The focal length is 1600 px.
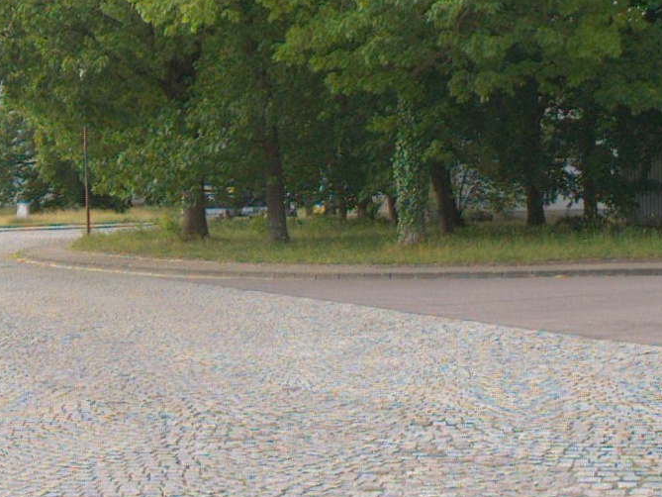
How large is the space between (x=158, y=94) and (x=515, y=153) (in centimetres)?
973

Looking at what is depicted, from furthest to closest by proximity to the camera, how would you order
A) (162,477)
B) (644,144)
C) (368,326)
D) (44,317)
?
(644,144) → (44,317) → (368,326) → (162,477)

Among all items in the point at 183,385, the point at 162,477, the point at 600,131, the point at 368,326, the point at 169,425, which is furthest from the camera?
the point at 600,131

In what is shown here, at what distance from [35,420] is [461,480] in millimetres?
3568

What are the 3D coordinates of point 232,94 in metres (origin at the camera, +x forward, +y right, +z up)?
(35.23, -2.18, 3.24)

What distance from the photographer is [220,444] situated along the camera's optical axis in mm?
9702

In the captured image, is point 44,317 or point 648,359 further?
point 44,317

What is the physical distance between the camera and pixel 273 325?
61.1ft

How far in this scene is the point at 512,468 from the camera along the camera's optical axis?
29.1 feet

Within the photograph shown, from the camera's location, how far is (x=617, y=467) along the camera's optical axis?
8.62 metres

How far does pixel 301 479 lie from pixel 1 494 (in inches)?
62.5

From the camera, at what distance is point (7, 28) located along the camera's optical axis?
41.4m

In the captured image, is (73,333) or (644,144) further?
(644,144)

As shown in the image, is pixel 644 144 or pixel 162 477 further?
pixel 644 144

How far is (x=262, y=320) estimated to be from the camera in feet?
63.9

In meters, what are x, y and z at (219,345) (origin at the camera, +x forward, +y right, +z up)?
(16.43, -1.15, -0.95)

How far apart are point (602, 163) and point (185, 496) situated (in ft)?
98.3

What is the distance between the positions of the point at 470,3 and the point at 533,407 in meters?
16.2

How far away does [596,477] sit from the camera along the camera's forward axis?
330 inches

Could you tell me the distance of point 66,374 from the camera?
557 inches

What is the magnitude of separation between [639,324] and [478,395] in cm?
591

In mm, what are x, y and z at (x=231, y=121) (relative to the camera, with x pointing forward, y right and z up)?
(35744, -2245, 2723)

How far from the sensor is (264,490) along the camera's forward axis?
8.00 m
